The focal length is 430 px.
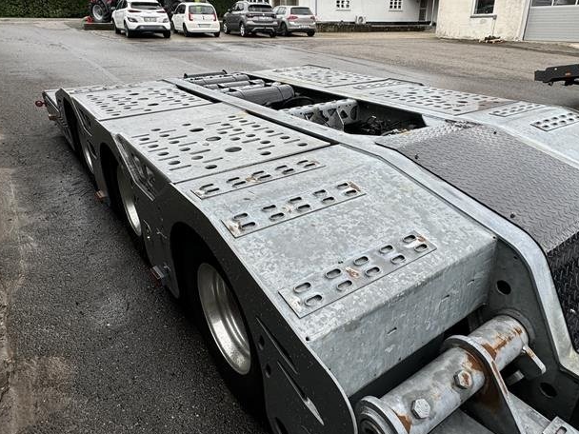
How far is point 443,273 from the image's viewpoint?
1382mm

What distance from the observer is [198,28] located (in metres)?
19.3

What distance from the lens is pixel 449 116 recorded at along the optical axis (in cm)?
269

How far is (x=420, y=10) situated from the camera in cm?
3458

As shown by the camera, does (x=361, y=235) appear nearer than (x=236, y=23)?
Yes

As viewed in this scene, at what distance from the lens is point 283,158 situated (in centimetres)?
210

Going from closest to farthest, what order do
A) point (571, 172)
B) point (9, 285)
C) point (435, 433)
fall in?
point (435, 433)
point (571, 172)
point (9, 285)

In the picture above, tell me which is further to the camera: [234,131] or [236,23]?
[236,23]

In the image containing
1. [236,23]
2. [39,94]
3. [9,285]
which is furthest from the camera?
[236,23]

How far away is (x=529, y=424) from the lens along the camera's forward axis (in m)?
1.33

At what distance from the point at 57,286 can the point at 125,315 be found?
606 millimetres

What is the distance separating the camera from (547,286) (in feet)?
4.78

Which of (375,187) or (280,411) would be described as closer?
(280,411)

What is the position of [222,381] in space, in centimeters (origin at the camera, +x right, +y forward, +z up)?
(-33, 218, -82)

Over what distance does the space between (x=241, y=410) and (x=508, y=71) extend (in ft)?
38.8

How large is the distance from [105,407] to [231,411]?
1.90 ft

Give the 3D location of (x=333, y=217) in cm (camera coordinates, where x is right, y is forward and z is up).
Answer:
(17, 158, 0)

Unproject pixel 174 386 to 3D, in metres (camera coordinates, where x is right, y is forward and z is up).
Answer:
(-0.55, 2.14, -0.83)

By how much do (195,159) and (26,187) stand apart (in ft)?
10.1

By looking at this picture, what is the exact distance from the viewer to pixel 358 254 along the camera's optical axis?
141cm

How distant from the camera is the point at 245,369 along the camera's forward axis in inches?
76.8

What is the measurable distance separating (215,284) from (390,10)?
121 feet

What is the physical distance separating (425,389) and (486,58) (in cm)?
1521
